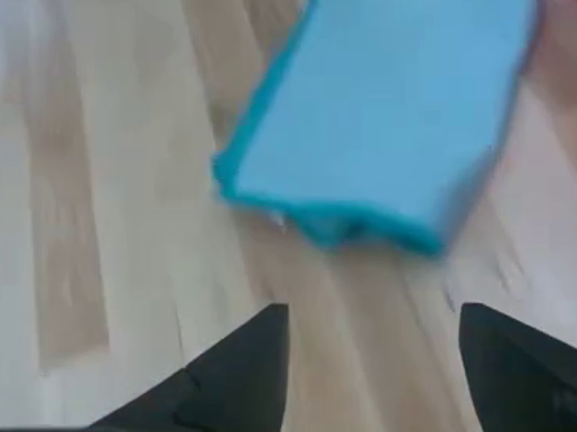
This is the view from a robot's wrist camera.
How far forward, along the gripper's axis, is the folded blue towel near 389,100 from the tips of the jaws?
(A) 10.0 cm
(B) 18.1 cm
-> B
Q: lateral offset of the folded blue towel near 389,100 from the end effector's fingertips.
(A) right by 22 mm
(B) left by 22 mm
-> A
